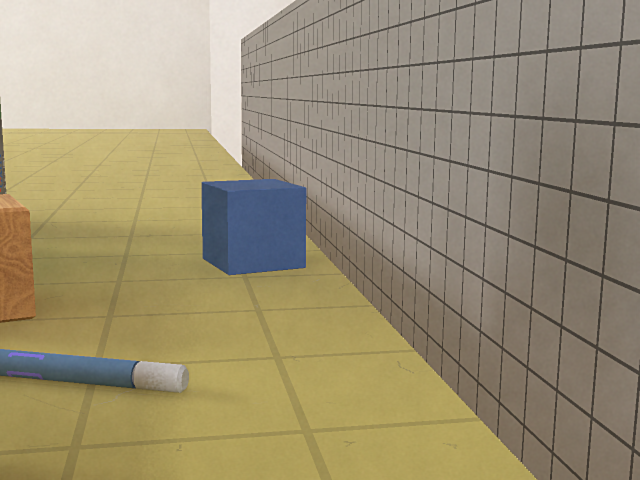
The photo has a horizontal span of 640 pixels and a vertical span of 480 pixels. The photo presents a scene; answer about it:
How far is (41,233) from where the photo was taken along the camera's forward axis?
18.30 inches

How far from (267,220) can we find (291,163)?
69.9cm

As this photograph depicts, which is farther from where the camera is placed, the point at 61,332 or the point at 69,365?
the point at 61,332

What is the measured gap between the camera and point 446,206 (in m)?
0.464

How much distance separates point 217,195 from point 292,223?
3.8cm

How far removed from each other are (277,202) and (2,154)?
6.07 inches

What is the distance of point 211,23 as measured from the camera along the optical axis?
8.669ft

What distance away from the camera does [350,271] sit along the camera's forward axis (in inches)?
28.38

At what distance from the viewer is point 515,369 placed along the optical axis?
1.230 feet

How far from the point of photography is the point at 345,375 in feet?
0.777

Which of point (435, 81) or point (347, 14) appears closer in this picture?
point (435, 81)

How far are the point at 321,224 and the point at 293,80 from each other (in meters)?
0.257

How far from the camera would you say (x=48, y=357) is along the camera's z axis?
22.8 centimetres

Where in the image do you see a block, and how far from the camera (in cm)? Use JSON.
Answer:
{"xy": [253, 225], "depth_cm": 36.4}

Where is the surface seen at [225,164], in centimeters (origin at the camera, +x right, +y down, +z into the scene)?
(-11.0, -8.8, 91.3)

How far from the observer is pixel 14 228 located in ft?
0.925

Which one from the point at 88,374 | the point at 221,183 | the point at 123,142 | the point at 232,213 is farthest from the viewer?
the point at 123,142

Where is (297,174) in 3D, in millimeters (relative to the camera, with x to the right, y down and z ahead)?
(-29, -84, 1011)
